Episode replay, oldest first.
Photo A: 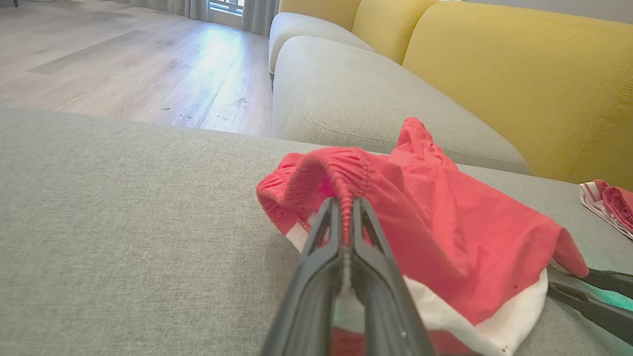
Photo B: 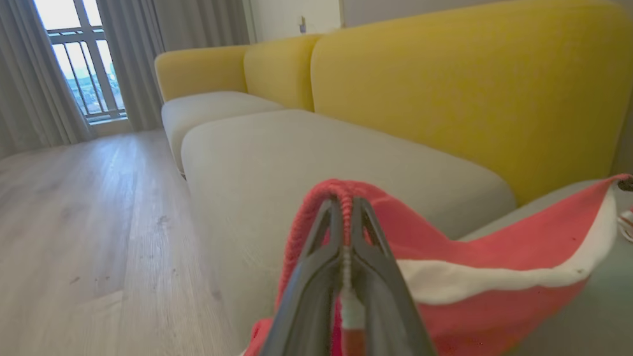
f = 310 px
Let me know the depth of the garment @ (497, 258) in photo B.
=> 22.3 cm or so.
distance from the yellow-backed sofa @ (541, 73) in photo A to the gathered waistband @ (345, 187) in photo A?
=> About 89.7 cm apart.
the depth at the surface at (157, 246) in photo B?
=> Depth: 115.5 cm.
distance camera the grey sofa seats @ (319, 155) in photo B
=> Roughly 75.3 cm from the viewpoint.
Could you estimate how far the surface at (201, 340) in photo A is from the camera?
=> About 15.7 cm from the camera.
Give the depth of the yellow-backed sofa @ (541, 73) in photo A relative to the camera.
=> Roughly 74.7 cm.
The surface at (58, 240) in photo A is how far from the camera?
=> About 19.2 cm.
